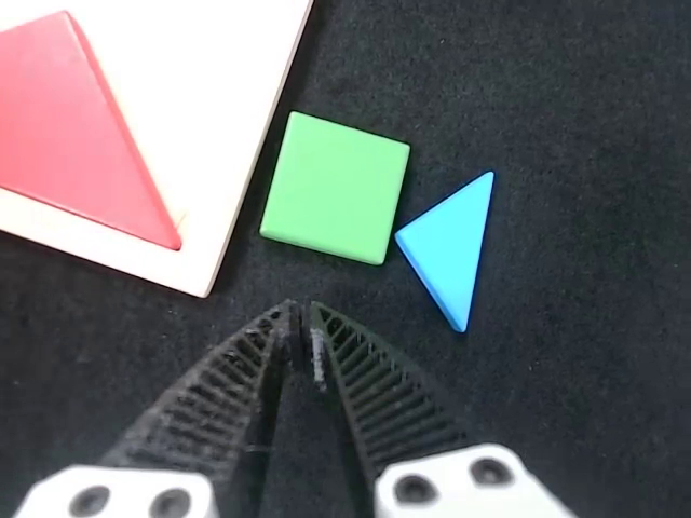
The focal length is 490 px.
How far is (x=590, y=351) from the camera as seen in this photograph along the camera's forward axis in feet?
0.521

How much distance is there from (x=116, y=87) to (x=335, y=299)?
89 mm

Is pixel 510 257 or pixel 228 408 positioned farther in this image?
pixel 510 257

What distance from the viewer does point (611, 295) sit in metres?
0.160

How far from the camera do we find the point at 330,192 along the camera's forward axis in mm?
142

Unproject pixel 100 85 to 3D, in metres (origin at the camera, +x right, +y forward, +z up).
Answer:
(-0.065, 0.135, 0.046)

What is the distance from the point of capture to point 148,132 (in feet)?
0.470

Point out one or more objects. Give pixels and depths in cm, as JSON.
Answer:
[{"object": "small light blue triangle", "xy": [454, 248], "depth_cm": 14.7}, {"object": "green square", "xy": [335, 189], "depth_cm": 14.2}]

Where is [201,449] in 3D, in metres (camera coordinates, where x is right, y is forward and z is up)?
(-0.023, 0.084, -0.034)

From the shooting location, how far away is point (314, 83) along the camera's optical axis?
0.152 m

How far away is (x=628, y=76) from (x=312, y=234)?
120 millimetres

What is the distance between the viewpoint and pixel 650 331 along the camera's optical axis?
162mm

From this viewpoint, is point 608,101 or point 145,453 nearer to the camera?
point 145,453

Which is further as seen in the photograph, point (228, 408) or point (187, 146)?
point (187, 146)

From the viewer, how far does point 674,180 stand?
16.5 centimetres

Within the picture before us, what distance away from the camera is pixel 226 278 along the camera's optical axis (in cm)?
14.6

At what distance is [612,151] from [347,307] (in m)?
0.102

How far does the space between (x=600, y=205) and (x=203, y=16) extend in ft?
0.453
